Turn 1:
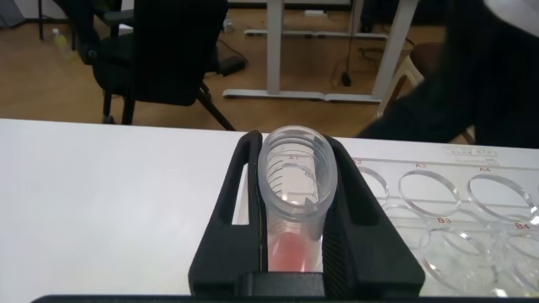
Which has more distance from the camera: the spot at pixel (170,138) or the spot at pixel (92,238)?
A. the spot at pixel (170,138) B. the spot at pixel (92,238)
A
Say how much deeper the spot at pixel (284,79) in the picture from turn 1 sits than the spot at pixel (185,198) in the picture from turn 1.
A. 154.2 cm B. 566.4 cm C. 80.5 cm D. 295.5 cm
A
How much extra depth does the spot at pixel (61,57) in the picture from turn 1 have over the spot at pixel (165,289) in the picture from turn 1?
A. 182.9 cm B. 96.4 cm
A
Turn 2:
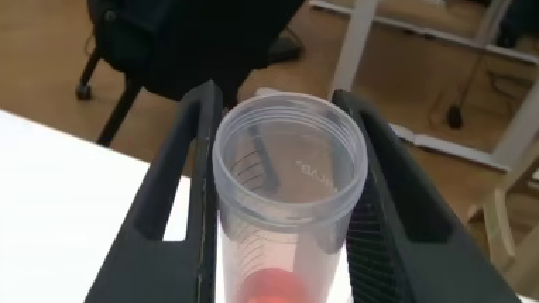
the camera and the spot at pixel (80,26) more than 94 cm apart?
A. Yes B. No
A
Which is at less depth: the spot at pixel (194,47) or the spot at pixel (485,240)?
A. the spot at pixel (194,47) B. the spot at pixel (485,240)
A
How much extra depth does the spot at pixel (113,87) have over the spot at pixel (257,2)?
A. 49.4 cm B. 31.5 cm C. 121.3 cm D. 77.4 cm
D
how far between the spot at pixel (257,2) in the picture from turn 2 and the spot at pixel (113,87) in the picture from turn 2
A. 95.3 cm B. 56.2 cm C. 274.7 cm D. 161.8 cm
A
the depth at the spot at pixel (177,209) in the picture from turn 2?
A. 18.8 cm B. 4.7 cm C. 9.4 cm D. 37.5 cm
D
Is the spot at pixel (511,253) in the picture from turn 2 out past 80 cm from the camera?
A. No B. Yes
B
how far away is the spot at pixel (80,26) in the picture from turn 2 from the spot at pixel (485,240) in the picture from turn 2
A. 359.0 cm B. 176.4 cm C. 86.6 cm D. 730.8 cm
B
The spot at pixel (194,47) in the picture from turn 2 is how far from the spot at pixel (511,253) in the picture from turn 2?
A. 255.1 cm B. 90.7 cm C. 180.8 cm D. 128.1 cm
B
